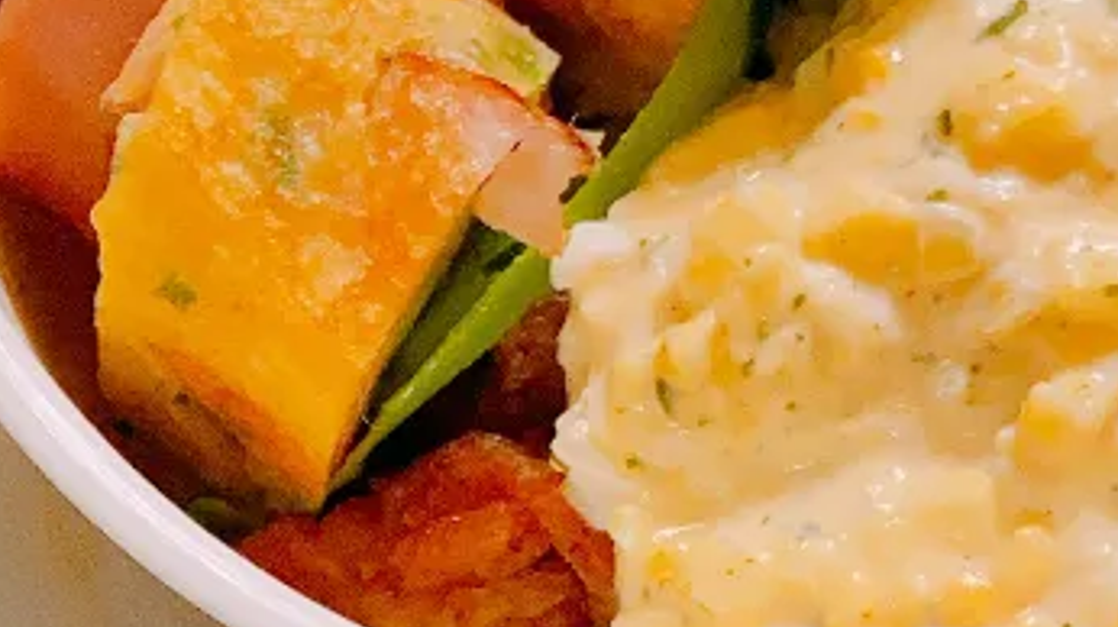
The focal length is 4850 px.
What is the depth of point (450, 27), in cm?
26.7
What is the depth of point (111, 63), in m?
0.27
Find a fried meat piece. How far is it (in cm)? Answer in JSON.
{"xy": [460, 563], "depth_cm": 27.4}
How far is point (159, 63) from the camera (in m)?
0.27
